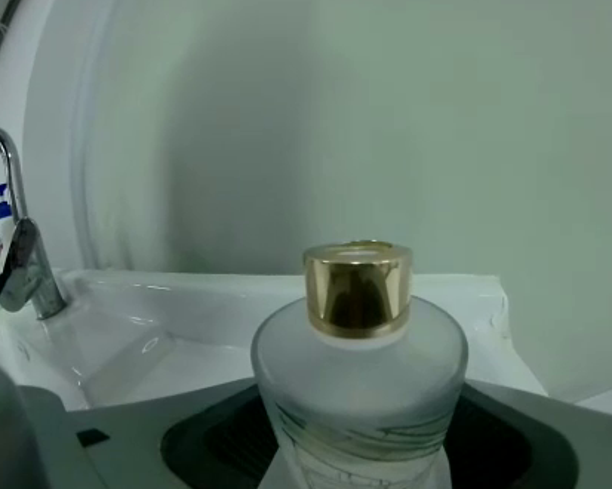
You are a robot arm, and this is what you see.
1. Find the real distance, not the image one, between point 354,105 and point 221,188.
20.8 cm
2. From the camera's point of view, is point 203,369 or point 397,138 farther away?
point 397,138
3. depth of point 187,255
36.1 cm
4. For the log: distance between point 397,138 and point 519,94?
17.9 cm
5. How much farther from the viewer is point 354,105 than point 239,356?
8.8 cm
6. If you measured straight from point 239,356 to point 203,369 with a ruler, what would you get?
2.9 cm
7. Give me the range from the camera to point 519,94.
17.6 cm
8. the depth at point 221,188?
32.1 cm
